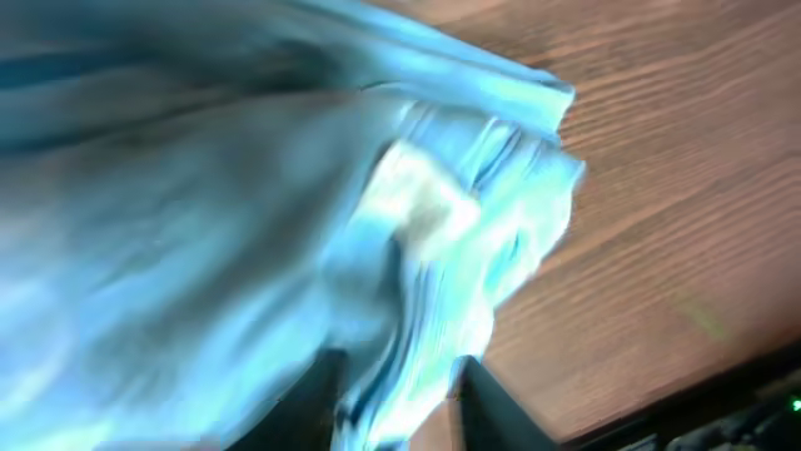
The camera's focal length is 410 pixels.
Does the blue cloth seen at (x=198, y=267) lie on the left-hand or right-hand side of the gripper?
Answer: left
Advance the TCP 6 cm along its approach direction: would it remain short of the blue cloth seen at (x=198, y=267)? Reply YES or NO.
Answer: NO
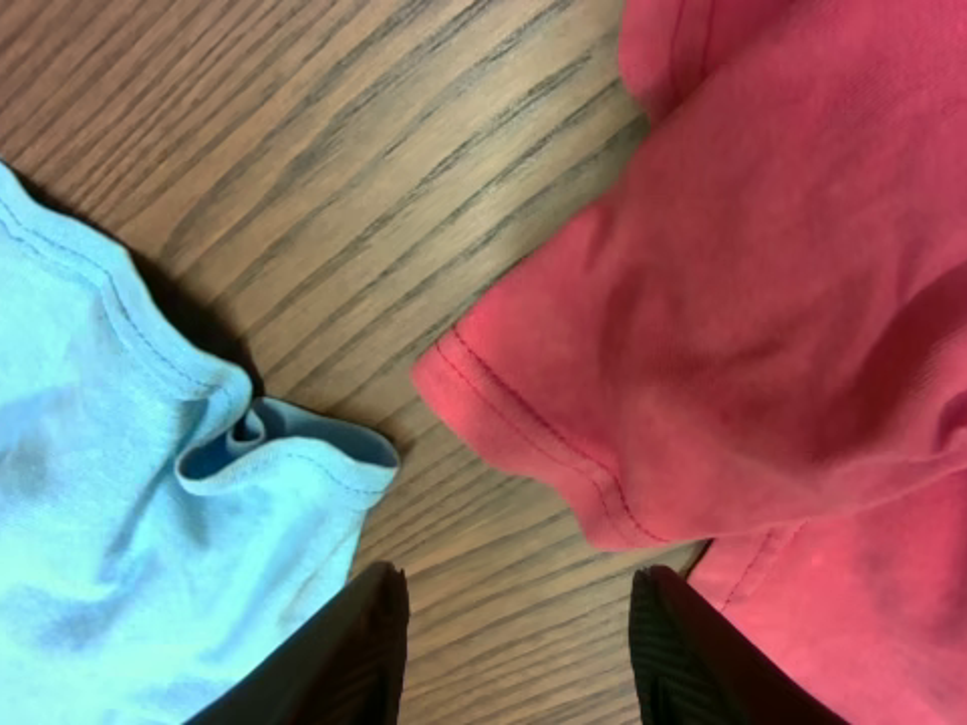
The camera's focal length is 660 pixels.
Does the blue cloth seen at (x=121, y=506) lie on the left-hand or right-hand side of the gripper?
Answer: left
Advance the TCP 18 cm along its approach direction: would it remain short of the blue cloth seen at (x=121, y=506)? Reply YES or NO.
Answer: NO
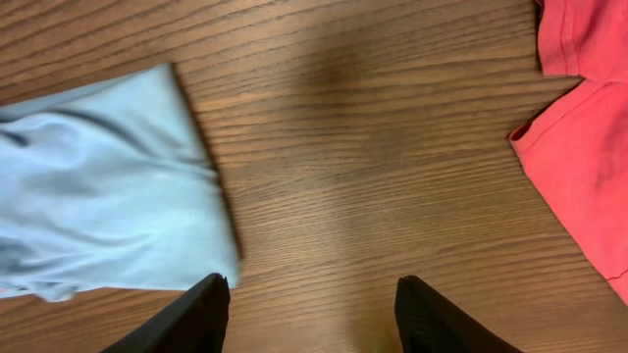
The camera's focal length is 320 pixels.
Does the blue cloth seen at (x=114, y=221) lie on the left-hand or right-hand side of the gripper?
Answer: left
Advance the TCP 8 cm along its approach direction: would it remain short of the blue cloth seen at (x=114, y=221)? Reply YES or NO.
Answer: YES
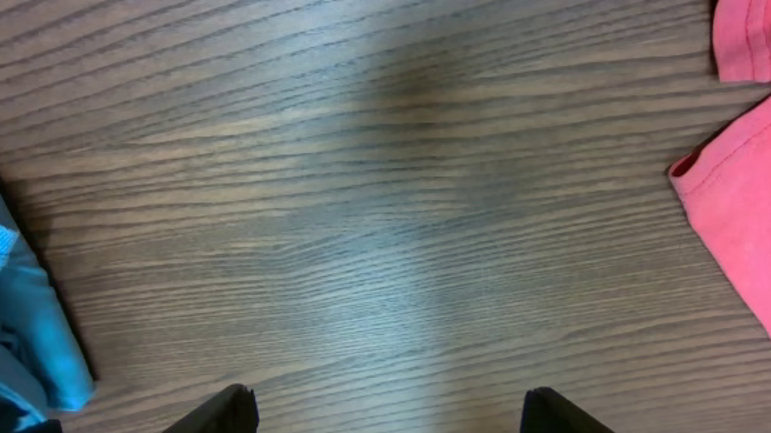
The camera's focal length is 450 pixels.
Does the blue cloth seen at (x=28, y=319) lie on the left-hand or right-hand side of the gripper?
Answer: left
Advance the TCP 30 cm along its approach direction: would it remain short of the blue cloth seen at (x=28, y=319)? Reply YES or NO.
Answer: NO
